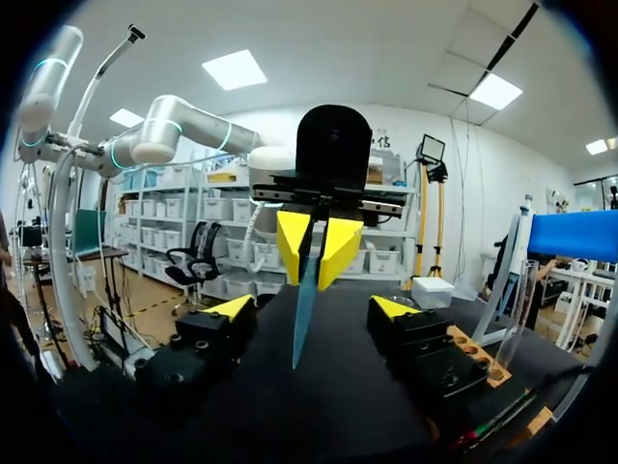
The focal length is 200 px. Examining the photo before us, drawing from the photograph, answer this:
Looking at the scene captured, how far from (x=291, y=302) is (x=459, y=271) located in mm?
2531

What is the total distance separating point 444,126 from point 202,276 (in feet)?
11.192

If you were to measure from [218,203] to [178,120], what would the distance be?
1738mm

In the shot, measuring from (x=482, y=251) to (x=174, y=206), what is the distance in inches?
163.97

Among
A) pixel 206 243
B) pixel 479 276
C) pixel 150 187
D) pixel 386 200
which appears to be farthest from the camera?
pixel 150 187

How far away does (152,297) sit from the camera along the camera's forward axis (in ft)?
5.880

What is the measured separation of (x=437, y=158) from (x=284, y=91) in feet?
6.505

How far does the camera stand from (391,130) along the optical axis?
228.8 cm

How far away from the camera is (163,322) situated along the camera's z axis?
4.471ft

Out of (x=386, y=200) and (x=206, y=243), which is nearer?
(x=386, y=200)

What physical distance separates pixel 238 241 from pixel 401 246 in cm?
177.8

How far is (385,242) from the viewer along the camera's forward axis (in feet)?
7.089

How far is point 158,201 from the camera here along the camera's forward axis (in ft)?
7.499

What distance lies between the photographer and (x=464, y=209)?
2.127 m

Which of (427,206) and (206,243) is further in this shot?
(427,206)

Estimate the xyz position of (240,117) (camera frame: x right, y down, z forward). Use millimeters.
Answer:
(-1081, -1623, 2612)

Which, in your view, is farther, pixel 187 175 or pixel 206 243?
pixel 187 175

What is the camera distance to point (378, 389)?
209 millimetres

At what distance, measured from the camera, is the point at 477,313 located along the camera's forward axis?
1.285 ft

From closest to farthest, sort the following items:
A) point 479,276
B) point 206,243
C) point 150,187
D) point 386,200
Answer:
point 386,200, point 206,243, point 479,276, point 150,187

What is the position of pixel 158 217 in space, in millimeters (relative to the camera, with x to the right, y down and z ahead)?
(-2150, -110, 2248)

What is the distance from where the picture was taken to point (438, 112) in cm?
213.9

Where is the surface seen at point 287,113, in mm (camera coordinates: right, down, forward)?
(-356, -1546, 2496)
